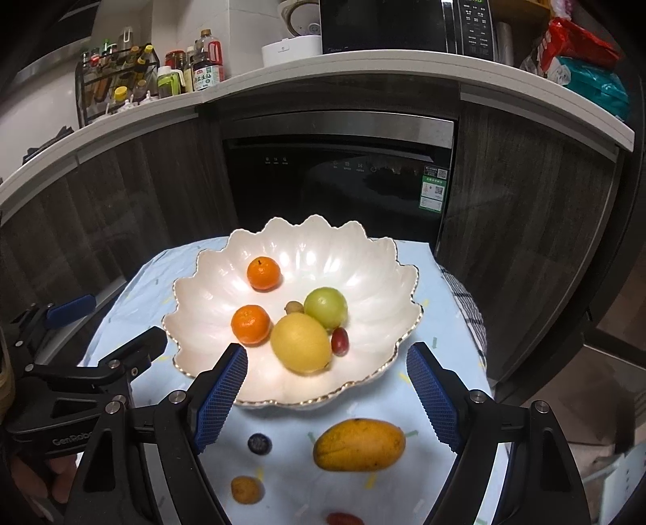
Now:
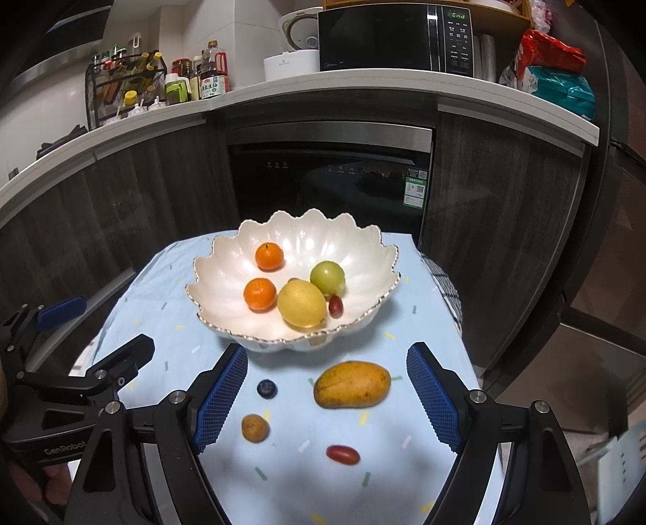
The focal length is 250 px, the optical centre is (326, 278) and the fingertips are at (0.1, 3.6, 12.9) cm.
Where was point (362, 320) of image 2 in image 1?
[374, 376]
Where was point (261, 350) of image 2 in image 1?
[249, 408]
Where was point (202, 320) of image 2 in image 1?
[178, 368]
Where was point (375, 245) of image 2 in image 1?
[390, 263]
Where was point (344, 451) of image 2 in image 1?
[347, 519]
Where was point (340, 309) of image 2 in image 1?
[345, 345]
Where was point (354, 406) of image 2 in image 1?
[360, 471]
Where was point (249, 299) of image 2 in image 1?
[237, 331]
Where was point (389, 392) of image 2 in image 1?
[402, 454]
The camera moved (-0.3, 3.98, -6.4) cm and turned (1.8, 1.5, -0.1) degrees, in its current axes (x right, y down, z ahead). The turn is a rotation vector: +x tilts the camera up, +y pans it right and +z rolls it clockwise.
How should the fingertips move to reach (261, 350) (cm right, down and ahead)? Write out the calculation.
Match in image 1: (249, 408)
Lens distortion: too large to triangulate
Depth by eye ≈ 24.3 cm
Right of the camera ≈ -6.7 cm
Down from the camera ≈ 7.4 cm
Offset = (right, down, depth) − fingertips = (-6.7, 7.4, 24.3) − (0.1, 3.6, 12.9) = (-6.8, 3.8, 11.4) cm
If I closed now, would that point be between the fingertips? no
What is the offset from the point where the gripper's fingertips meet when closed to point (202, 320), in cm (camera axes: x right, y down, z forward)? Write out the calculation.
Match in image 1: (178, 368)
Lens distortion: too large to triangulate
Depth by eye ≈ 23.7 cm
Right of the camera ≈ -13.2 cm
Down from the camera ≈ 4.4 cm
Offset = (right, down, depth) − fingertips = (-13.2, 4.4, 23.7) − (0.1, 3.6, 12.9) = (-13.3, 0.8, 10.8) cm
If I closed now, would that point be between the fingertips? no
